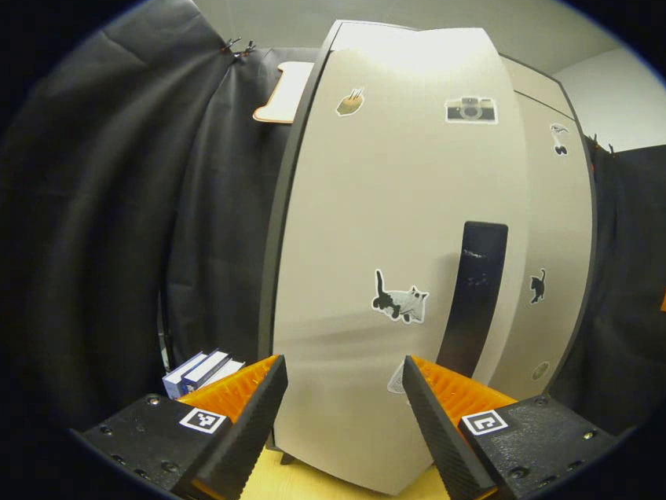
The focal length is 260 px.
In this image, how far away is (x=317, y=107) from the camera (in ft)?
0.905

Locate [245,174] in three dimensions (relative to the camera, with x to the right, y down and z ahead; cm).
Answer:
(-24.6, -23.8, 64.1)

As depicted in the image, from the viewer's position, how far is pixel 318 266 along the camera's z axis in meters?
0.264

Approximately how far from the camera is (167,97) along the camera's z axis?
16.19 inches

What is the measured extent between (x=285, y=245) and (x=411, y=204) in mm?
146

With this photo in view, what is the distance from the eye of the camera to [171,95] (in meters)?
0.421

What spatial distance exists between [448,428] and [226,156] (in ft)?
2.521

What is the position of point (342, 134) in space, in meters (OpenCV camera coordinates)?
(0.009, -0.149, 0.259)

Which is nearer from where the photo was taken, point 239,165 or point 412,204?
point 412,204

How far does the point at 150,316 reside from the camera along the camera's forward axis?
494 millimetres

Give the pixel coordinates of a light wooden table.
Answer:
(311,498)

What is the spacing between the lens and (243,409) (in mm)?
84

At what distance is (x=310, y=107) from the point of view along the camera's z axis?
0.284m

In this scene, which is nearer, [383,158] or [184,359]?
[383,158]

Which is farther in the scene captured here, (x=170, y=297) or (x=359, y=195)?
(x=170, y=297)

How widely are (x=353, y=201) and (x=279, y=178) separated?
0.103 meters

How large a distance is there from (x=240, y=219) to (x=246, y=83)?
1.762ft

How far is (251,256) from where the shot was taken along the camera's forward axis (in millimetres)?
650

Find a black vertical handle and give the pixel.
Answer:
[474, 301]
